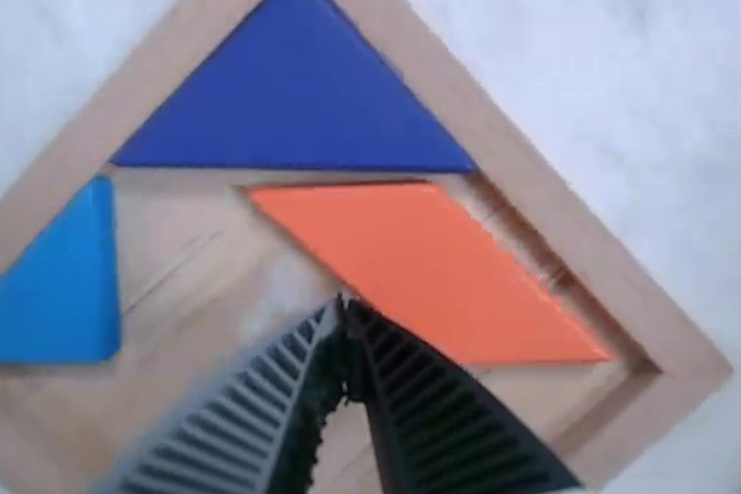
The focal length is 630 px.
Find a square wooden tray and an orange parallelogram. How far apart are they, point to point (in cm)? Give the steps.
Square wooden tray: at (566, 237), depth: about 11.3 cm
Orange parallelogram: at (425, 269), depth: about 11.6 cm
Difference in the image plane: about 2.6 cm
Depth difference = 11.6 - 11.3 = 0.3 cm
Distance = sqrt(difference in the image plane^2 + depth difference^2) = sqrt(2.6^2 + 0.3^2) = 2.6 cm
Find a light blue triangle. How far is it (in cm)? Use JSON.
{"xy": [53, 290], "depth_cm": 11.7}
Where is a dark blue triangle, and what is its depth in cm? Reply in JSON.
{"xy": [293, 84], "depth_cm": 10.9}
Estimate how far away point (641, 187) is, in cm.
11.8
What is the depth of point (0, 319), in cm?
11.8
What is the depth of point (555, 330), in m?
0.115
